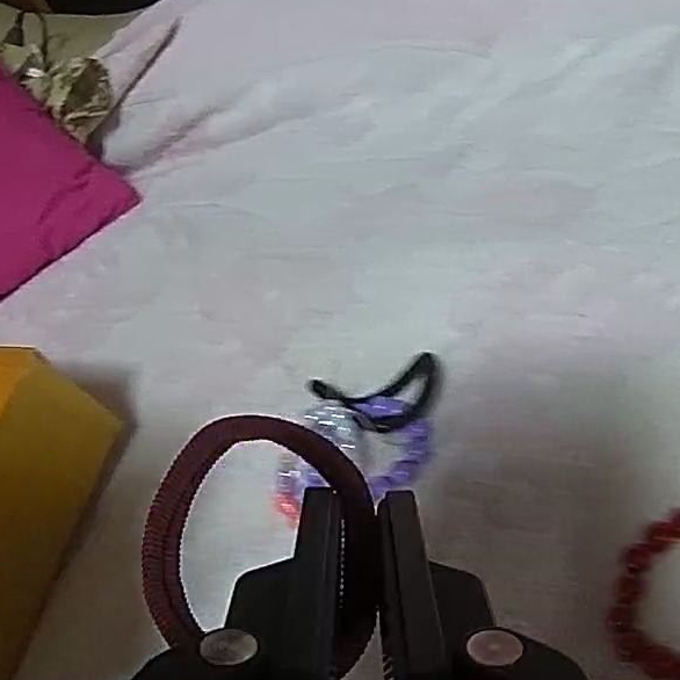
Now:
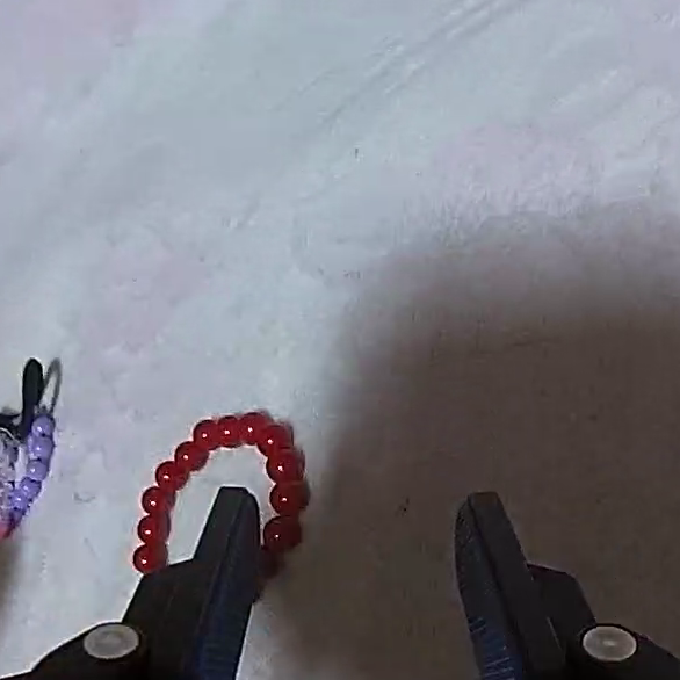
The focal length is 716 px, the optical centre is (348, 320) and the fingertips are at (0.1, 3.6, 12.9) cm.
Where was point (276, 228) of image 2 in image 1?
out of view
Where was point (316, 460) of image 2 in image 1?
out of view
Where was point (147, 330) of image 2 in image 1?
[600, 373]
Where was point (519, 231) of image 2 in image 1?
out of view
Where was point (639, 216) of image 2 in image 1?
out of view
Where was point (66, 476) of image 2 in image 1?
[467, 493]
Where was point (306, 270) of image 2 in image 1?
out of view
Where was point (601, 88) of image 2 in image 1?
out of view
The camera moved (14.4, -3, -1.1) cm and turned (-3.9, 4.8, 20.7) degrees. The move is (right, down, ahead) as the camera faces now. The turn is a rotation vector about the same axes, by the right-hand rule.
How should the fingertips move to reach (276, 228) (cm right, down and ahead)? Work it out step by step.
Same point in image 1: out of view, so can't triangulate
Estimated depth ≈ 24.1 cm
Right of the camera = (x - centre x) · depth / focal length = (276 - 348) · 24.1 / 716 = -2.4 cm
Down from the camera = (y - centre y) · depth / focal length = (228 - 320) · 24.1 / 716 = -3.1 cm
Offset = (right, down, depth) - fingertips = (-2.4, -3.1, 24.1) - (0.1, 3.6, 12.9) = (-2.5, -6.7, 11.2) cm
Is that point where the fingertips would close? no
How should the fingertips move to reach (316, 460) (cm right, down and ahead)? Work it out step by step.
Same point in image 1: out of view, so can't triangulate
Estimated depth ≈ 18.5 cm
Right of the camera = (x - centre x) · depth / focal length = (316 - 348) · 18.5 / 716 = -0.8 cm
Down from the camera = (y - centre y) · depth / focal length = (460 - 320) · 18.5 / 716 = 3.6 cm
Offset = (right, down, depth) - fingertips = (-0.8, 3.6, 18.5) - (0.1, 3.6, 12.9) = (-0.9, 0.0, 5.6) cm
Is that point where the fingertips would close? no
